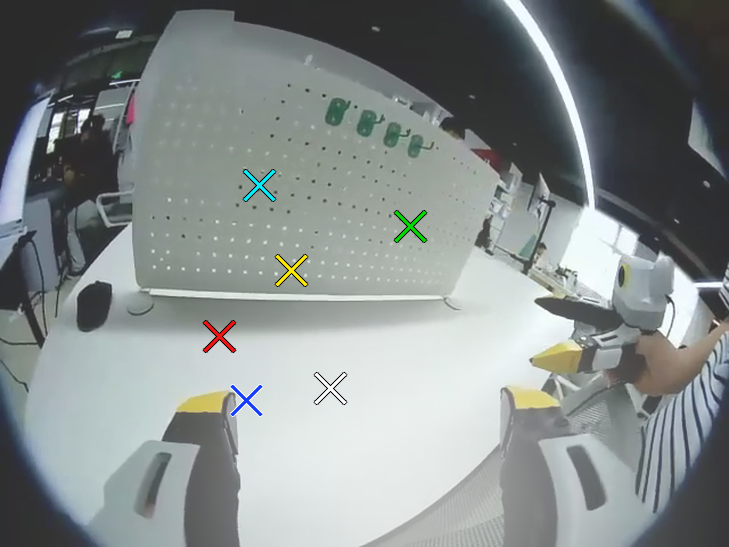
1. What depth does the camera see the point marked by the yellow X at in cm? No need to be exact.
38 cm
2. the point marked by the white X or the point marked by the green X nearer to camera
the point marked by the white X
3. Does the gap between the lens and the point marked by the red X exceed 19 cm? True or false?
true
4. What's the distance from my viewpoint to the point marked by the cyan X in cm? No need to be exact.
29 cm
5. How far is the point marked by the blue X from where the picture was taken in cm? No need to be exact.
21 cm
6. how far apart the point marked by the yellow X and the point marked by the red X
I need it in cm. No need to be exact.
16 cm
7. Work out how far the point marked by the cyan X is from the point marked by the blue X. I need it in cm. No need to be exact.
27 cm
